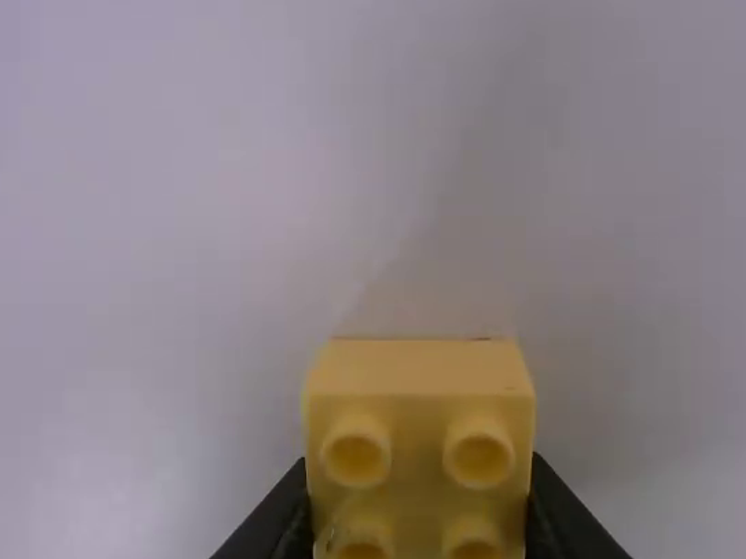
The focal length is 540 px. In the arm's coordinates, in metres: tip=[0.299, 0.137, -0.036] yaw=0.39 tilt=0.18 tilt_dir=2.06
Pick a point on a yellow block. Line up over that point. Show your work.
Yellow block: at (419, 503)
Where the gripper would land: (421, 485)
Gap right in the picture: about -0.001 m
Gap up in the picture: about 0.009 m, ignoring height (the point only appears below the landing spot because of the viewpoint)
Picture right, in the arm's axes = (cos(yaw), sin(yaw)) = (cos(0.39), sin(0.39)) = (0.925, 0.380)
Picture up, in the arm's axes = (-sin(yaw), cos(yaw)) = (-0.380, 0.925)
Move = gap right * picture right + gap up * picture up = -0.001 * (0.925, 0.380) + 0.009 * (-0.380, 0.925) = (-0.004, 0.008) m
Goal = tip + move = (0.299, 0.137) + (-0.004, 0.008) = (0.295, 0.145) m
Length of the move = sqrt((-0.004)^2 + 0.008^2) = 0.009 m
Already lined up (within 0.02 m)? 0.009 < 0.02, so yes
